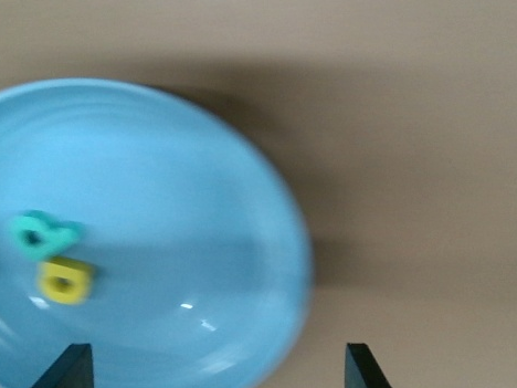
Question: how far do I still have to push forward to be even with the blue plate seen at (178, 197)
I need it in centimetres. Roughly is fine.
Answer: 6

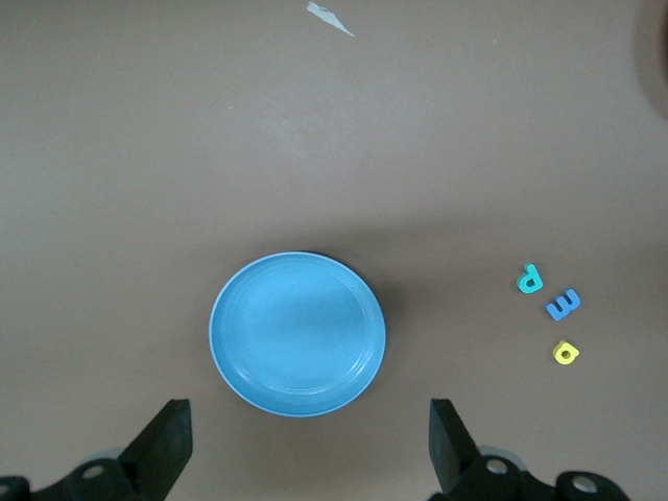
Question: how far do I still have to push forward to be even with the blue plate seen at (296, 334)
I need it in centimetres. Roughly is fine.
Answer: 30

